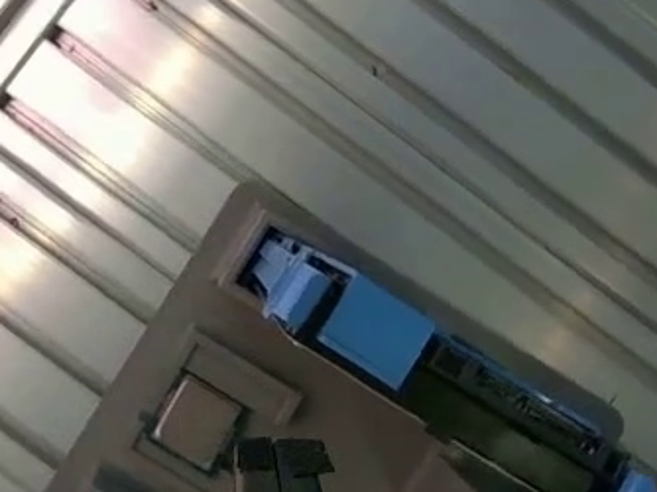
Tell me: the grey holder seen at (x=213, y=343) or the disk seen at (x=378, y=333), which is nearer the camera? the disk
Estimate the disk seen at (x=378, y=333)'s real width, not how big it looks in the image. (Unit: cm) 2.6 cm
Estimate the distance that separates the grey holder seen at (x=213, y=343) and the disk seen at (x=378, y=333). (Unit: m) 0.149 m
